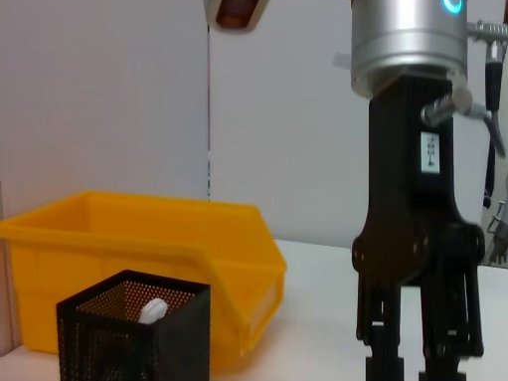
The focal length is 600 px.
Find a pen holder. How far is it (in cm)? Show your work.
Pixel: (133, 361)
Edges: (59, 352), (210, 352)
Size in the image = 210 - 59 = 151 px
Physical size ≈ 9.8 cm
Distance from the camera = focal length · physical size / size in the image = 600 · 9.8 / 151 = 38.9 cm
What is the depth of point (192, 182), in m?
0.866
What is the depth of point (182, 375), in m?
0.401
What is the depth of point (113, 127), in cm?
67.1
